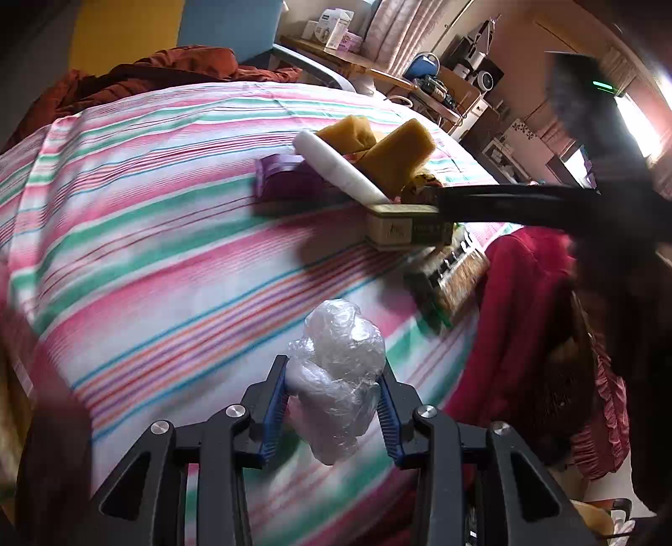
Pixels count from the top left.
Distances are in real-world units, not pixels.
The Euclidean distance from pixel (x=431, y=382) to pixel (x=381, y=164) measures 195 mm.
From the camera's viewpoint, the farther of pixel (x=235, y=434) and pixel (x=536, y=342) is pixel (x=536, y=342).
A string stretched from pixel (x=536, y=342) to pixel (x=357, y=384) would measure 179 mm.
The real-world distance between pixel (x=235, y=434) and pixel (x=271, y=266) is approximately 118 mm.
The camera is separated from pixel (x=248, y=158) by 219 mm.
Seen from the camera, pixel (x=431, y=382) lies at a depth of 169 mm.
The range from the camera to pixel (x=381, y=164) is 219 mm.
